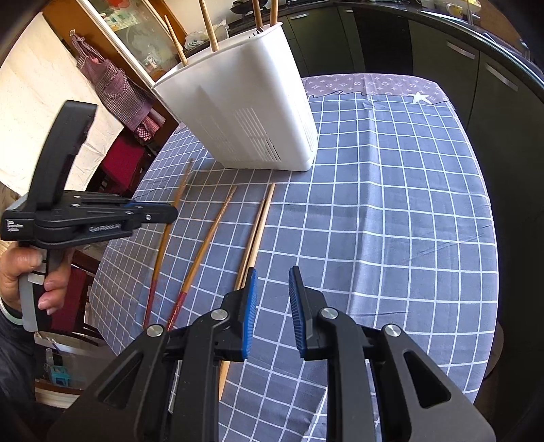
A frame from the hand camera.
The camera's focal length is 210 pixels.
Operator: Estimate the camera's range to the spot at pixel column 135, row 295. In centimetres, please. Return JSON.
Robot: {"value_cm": 25.0}
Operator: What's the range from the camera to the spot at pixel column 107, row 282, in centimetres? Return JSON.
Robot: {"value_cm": 29.7}
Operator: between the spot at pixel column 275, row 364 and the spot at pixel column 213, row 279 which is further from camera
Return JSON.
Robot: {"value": "spot at pixel column 213, row 279"}
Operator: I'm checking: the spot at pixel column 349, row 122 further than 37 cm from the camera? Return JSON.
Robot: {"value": false}
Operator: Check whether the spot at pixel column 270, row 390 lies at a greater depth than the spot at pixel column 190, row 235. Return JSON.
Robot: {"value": false}
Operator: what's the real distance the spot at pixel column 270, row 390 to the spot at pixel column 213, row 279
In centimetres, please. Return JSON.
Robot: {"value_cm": 12.8}
